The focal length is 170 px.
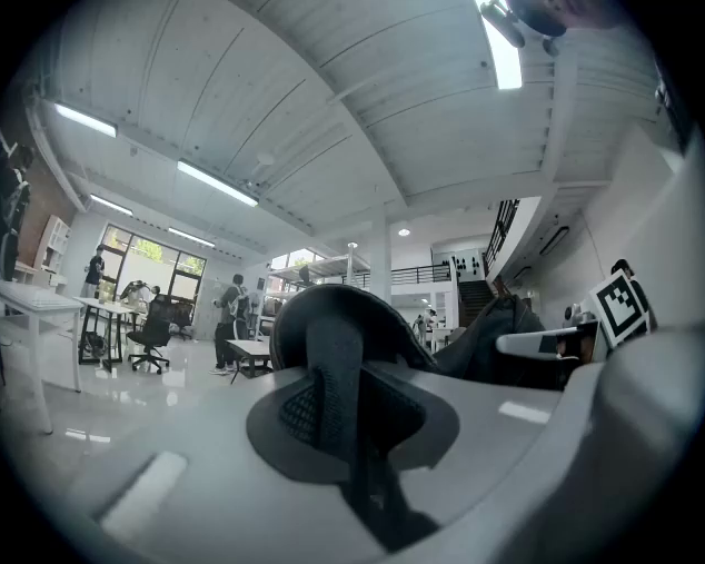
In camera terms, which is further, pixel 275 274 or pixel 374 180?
pixel 275 274

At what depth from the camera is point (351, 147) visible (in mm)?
1580

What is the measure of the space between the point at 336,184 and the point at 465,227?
644.6cm

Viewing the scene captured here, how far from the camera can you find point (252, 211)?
275.3 cm

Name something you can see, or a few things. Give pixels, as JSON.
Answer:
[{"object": "garment", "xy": [493, 339]}]

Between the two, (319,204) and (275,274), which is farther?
(275,274)

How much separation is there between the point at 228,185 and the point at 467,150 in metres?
2.899

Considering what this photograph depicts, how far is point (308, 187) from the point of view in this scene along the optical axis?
2215 millimetres

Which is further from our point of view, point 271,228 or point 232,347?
point 271,228

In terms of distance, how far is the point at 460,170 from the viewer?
65.93 inches

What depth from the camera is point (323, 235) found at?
3.139 metres

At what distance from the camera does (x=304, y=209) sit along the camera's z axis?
272.3 cm

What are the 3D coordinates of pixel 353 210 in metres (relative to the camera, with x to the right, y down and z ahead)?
(0.014, -1.229, 2.739)

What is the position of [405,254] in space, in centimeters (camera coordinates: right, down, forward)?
(263.5, -138.2, 806.9)

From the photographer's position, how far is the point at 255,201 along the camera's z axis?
77.22 inches

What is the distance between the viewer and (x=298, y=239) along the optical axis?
11.890ft

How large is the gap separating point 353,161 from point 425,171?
0.925 meters

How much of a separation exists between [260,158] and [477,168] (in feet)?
8.353
